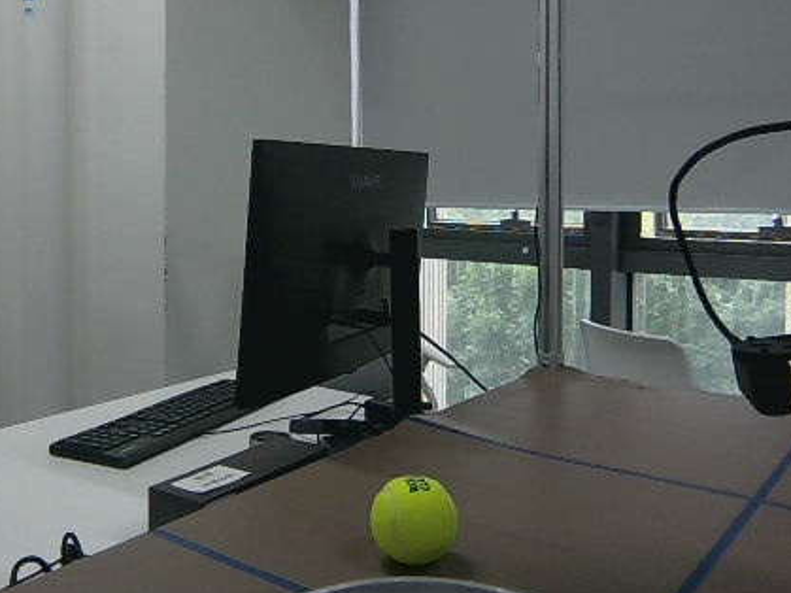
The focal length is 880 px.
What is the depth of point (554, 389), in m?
1.233
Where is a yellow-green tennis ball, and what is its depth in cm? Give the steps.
Location: (414, 514)
Opposite edges: (370, 520), (455, 520)
Span in pixels = 455 - 370 = 85 px
True span ~ 6.6 cm
Distance from the camera = focal length * true span / span in pixels = 880 * 6.6 / 85 = 68.3 cm
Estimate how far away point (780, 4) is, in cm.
227.7
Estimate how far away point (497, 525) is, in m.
0.764
